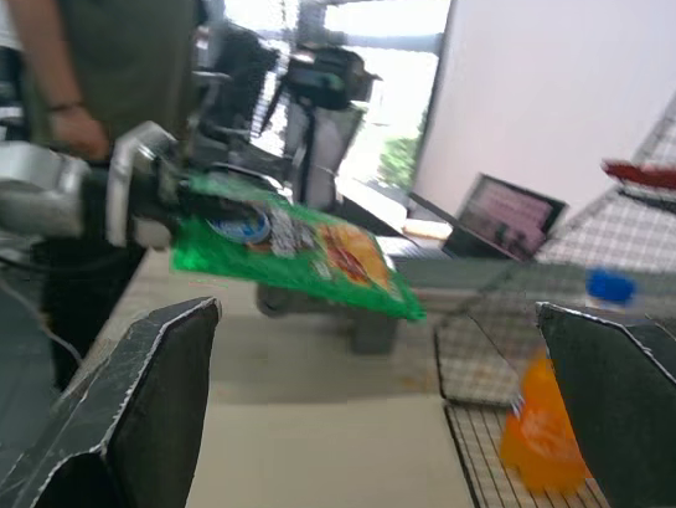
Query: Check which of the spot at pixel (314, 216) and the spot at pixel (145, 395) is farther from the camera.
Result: The spot at pixel (314, 216)
